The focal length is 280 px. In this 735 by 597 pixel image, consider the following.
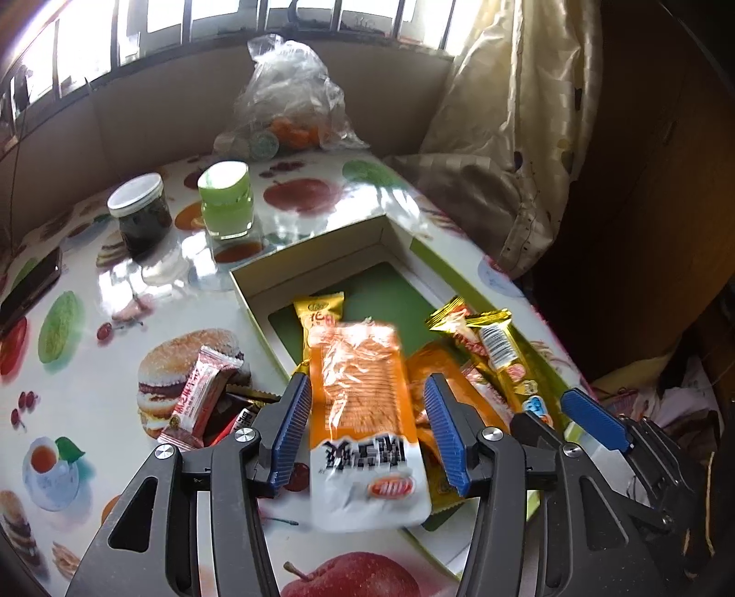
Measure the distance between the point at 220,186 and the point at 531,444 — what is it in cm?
29.2

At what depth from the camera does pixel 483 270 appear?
26.9 cm

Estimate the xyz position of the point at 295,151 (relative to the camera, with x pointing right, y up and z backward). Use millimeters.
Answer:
(-112, 252, -393)

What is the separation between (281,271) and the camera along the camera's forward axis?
214mm

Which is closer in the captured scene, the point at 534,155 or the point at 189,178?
the point at 189,178

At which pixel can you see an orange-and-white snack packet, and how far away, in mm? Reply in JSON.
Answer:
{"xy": [359, 395], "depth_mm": 124}

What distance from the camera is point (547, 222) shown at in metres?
0.491

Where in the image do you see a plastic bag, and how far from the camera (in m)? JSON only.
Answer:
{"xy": [290, 106], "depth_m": 0.313}

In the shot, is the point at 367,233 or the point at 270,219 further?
the point at 270,219

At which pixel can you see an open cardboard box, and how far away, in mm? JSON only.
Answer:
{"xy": [313, 244], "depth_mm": 217}

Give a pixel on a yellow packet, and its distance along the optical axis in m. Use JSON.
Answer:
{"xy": [319, 312], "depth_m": 0.191}

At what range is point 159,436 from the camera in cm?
12.9

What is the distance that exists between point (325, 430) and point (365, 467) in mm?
25

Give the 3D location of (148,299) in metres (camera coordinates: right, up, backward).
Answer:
(-0.194, 0.008, -0.198)

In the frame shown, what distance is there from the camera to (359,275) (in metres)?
0.241

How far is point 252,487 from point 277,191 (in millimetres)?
330

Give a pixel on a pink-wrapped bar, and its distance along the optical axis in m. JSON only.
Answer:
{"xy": [195, 400], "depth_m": 0.141}

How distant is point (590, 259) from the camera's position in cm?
63.1

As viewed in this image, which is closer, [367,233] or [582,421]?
[582,421]

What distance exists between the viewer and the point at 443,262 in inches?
8.61

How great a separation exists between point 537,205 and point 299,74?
496mm

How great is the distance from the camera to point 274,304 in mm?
211

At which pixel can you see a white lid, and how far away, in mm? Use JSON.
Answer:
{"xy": [136, 192], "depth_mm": 202}
